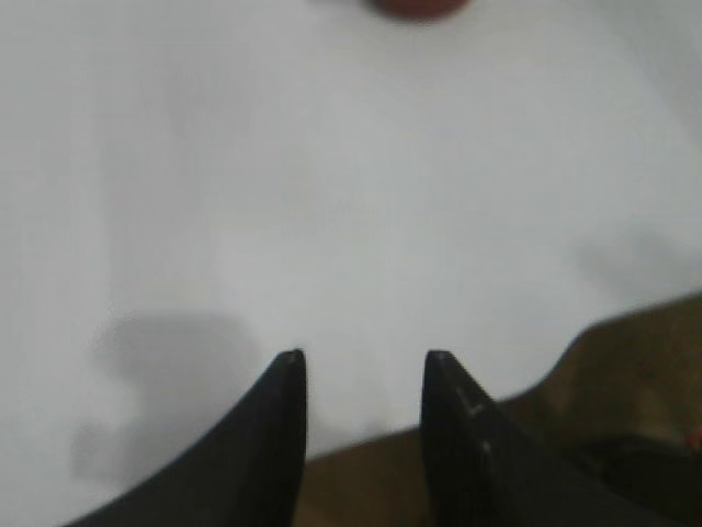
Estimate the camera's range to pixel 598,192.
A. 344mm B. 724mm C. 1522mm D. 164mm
A.

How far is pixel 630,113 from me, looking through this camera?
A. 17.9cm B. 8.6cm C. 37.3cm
C.

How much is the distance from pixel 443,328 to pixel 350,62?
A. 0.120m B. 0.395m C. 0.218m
C.

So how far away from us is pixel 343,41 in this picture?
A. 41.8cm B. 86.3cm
A.

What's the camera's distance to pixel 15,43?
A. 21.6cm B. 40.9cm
B.

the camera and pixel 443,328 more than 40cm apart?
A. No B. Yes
A.

